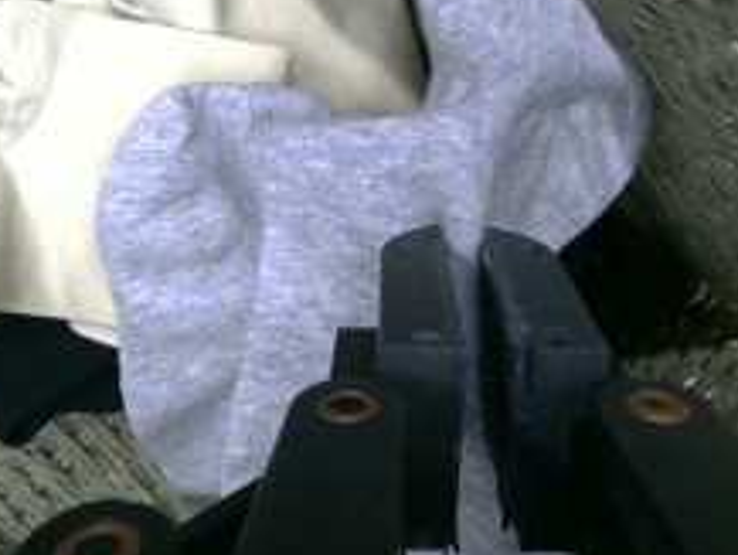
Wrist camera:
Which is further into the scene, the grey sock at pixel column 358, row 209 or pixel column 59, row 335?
Pixel column 59, row 335
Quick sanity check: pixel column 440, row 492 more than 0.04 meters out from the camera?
Yes
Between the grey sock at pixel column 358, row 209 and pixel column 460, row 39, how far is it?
0.035 meters
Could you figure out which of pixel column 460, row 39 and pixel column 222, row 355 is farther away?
Pixel column 222, row 355
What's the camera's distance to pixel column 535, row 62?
0.125 meters
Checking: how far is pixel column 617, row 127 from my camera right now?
0.149 meters
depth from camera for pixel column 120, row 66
0.186 meters
